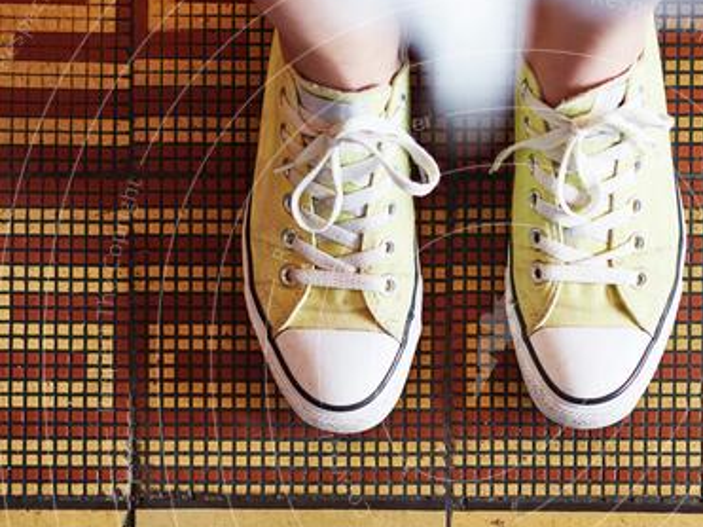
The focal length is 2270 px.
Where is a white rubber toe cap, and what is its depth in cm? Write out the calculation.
Location: (338, 364)
Endpoints: (281, 357), (391, 368)
Size in the image = sqrt((391 - 281)^2 + (368 - 357)^2) = 111 px
Physical size ≈ 6.7 cm
Depth = focal length * physical size / size in the image = 2270 * 6.7 / 111 = 137.0 cm
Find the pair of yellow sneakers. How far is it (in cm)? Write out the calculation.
Location: (554, 247)
Endpoints: (243, 251), (683, 236)
Size in the image = sqrt((683 - 243)^2 + (251 - 236)^2) = 440 px
Physical size ≈ 26.9 cm
Depth = focal length * physical size / size in the image = 2270 * 26.9 / 440 = 138.8 cm
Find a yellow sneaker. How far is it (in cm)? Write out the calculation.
Location: (595, 243)
Endpoints: (584, 429), (648, 19)
Size in the image = sqrt((648 - 584)^2 + (429 - 19)^2) = 415 px
Physical size ≈ 25.3 cm
Depth = focal length * physical size / size in the image = 2270 * 25.3 / 415 = 138.4 cm
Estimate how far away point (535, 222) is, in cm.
139.7
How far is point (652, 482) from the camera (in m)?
1.430
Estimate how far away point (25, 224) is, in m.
1.442
